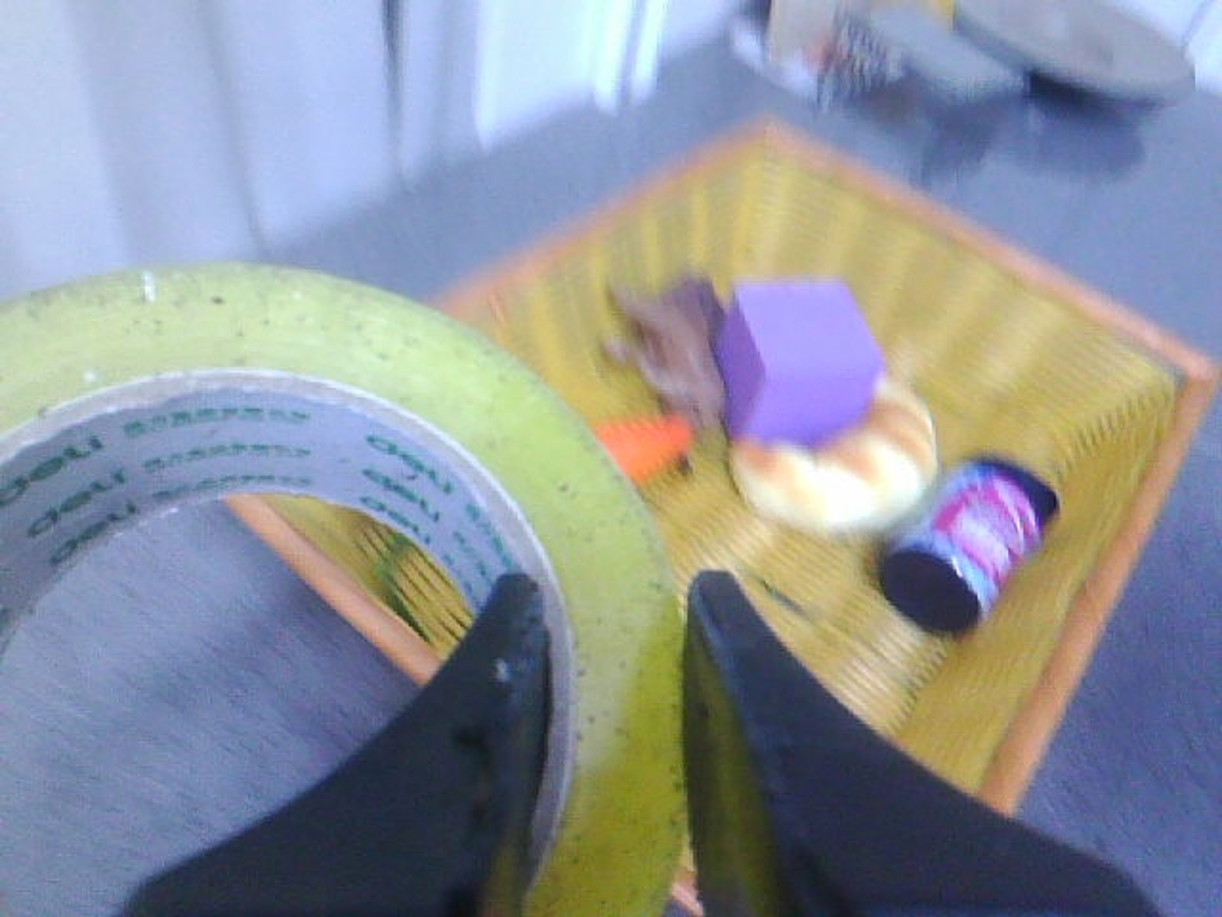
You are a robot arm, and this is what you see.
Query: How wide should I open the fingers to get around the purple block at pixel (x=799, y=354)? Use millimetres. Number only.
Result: 80
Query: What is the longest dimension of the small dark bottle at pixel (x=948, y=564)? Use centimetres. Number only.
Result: 8.5
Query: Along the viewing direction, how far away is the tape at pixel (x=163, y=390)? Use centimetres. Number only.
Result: 10.7
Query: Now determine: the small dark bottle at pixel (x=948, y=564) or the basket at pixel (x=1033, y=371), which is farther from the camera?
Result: basket
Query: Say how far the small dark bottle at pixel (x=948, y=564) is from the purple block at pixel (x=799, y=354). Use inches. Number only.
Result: 4.4
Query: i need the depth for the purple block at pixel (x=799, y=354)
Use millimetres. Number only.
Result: 436
